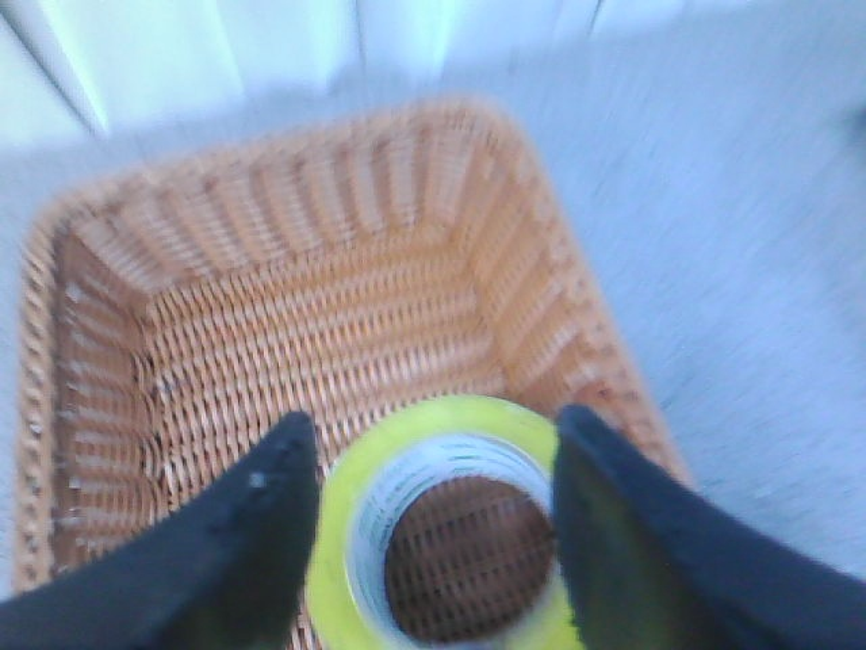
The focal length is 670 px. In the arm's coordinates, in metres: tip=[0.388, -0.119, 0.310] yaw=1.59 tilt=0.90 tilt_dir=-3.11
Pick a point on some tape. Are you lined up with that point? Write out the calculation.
Tape: pixel (441, 535)
Going straight down, the gripper lands at: (420, 609)
Error right in the image ≈ 0.009 m
Error up in the image ≈ 0.029 m
Image right, in the arm's axes = (cos(yaw), sin(yaw)) = (cos(1.59), sin(1.59)) = (-0.019, 1.000)
Image up, in the arm's axes = (-sin(yaw), cos(yaw)) = (-1.000, -0.019)
Move = error right · image right + error up · image up = 0.009 · (-0.019, 1.000) + 0.029 · (-1.000, -0.019) = (-0.029, 0.008) m
Goal = tip + move = (0.388, -0.119) + (-0.029, 0.008) = (0.359, -0.111) m
Length of the move = √((-0.029)² + 0.008²) = 0.030 m
Lined up (within 0.02 m)? 0.030 ≥ 0.02, so no
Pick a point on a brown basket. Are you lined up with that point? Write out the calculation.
Brown basket: pixel (325, 297)
Going straight down, the gripper lands at: (420, 609)
Error right in the image ≈ -0.054 m
Error up in the image ≈ 0.147 m
Image right, in the arm's axes = (cos(yaw), sin(yaw)) = (cos(1.59), sin(1.59)) = (-0.019, 1.000)
Image up, in the arm's axes = (-sin(yaw), cos(yaw)) = (-1.000, -0.019)
Move = error right · image right + error up · image up = -0.054 · (-0.019, 1.000) + 0.147 · (-1.000, -0.019) = (-0.146, -0.057) m
Goal = tip + move = (0.388, -0.119) + (-0.146, -0.057) = (0.242, -0.176) m
Length of the move = √((-0.146)² + (-0.057)²) = 0.157 m
Lined up (within 0.02 m)? 0.157 ≥ 0.02, so no
